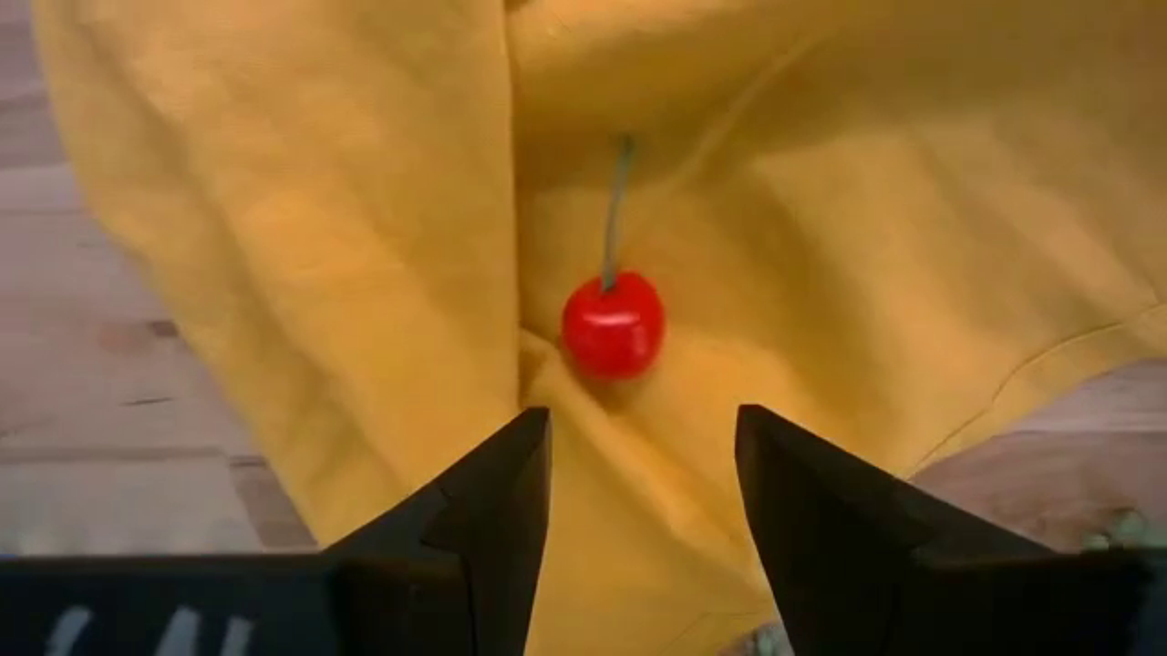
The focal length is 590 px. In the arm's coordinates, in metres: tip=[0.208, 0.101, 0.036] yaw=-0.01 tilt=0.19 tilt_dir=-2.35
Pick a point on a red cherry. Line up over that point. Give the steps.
Red cherry: pixel (613, 319)
Where the gripper would land: (658, 346)
Offset right in the picture ≈ -0.011 m
Offset up in the picture ≈ 0.007 m
Picture right, in the arm's axes = (cos(yaw), sin(yaw)) = (cos(-0.01), sin(-0.01)) = (1.000, -0.010)
Picture up, in the arm's axes = (-sin(yaw), cos(yaw)) = (0.010, 1.000)
Move = offset right × picture right + offset up × picture up = -0.011 × (1.000, -0.010) + 0.007 × (0.010, 1.000) = (-0.011, 0.007) m
New position = tip + move = (0.208, 0.101) + (-0.011, 0.007) = (0.197, 0.108) m
Distance to move = √((-0.011)² + 0.007²) = 0.013 m
Lined up to begin with (within 0.02 m)? 0.013 < 0.02, so yes
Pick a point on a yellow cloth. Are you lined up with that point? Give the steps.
Yellow cloth: pixel (341, 152)
Where the gripper would land: (658, 346)
Offset right in the picture ≈ -0.066 m
Offset up in the picture ≈ 0.043 m
Picture right, in the arm's axes = (cos(yaw), sin(yaw)) = (cos(-0.01), sin(-0.01)) = (1.000, -0.010)
Picture up, in the arm's axes = (-sin(yaw), cos(yaw)) = (0.010, 1.000)
Move = offset right × picture right + offset up × picture up = -0.066 × (1.000, -0.010) + 0.043 × (0.010, 1.000) = (-0.066, 0.044) m
New position = tip + move = (0.208, 0.101) + (-0.066, 0.044) = (0.142, 0.145) m
Distance to move = √((-0.066)² + 0.044²) = 0.079 m
Lined up (within 0.02 m)? 0.079 ≥ 0.02, so no
